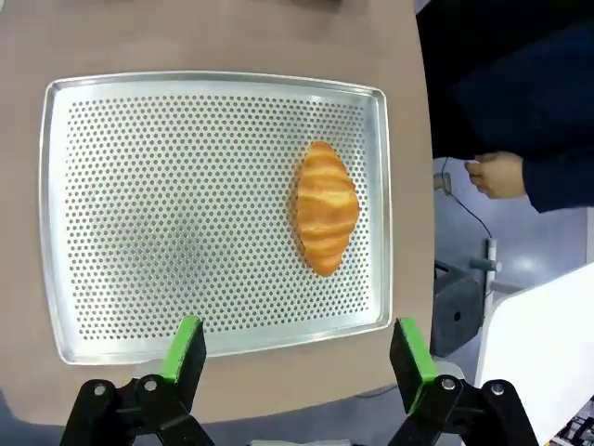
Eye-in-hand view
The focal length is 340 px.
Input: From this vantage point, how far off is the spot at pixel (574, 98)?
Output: 33.3 cm.
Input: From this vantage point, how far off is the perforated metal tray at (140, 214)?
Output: 32.0 cm.
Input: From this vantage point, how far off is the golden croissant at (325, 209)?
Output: 33.8 cm.
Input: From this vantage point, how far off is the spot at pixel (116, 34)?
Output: 29.5 cm.
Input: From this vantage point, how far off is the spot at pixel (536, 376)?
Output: 60.1 cm.
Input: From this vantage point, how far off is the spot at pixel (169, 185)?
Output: 32.9 cm.
